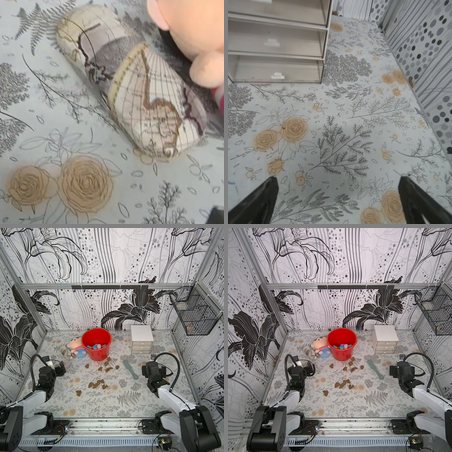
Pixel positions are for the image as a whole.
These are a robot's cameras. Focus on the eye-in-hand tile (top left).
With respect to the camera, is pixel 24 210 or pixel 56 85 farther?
pixel 56 85

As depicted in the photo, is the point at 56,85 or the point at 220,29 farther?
the point at 56,85

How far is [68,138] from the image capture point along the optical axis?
235mm

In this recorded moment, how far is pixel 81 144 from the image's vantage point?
0.772ft

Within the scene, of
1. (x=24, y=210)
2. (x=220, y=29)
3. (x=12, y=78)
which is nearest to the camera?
(x=24, y=210)

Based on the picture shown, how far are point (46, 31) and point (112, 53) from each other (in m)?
0.093

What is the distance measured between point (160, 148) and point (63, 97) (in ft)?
0.297

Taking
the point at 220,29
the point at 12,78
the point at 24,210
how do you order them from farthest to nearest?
1. the point at 12,78
2. the point at 220,29
3. the point at 24,210

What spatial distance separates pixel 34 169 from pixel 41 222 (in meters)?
0.033

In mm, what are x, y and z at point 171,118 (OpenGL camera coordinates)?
(41, -2, -222)

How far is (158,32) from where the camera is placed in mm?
322

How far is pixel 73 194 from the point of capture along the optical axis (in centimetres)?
21.5

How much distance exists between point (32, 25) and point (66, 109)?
0.347 feet

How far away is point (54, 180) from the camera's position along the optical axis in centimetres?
21.6

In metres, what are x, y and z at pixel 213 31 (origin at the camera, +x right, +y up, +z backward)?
(0.077, 0.060, -0.235)

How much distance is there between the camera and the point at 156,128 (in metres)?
0.219

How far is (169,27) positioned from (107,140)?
0.341ft

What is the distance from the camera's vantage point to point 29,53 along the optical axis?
273 mm

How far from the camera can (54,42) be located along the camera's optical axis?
287 millimetres

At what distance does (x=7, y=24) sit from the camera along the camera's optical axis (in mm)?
287

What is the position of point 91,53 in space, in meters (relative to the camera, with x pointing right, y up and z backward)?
(-0.018, 0.047, -0.243)

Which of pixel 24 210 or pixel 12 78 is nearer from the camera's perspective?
pixel 24 210
